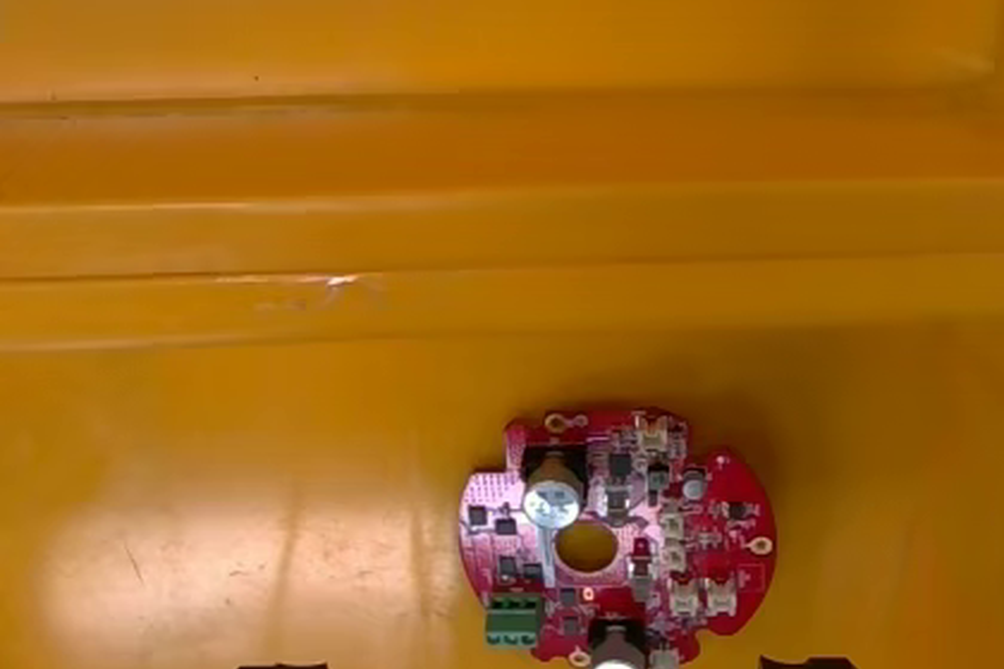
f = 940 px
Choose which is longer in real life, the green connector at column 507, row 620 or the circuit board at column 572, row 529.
The circuit board
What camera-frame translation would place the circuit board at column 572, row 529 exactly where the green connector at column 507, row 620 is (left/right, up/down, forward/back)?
Left: 19 mm, down: 26 mm and back: 1 mm
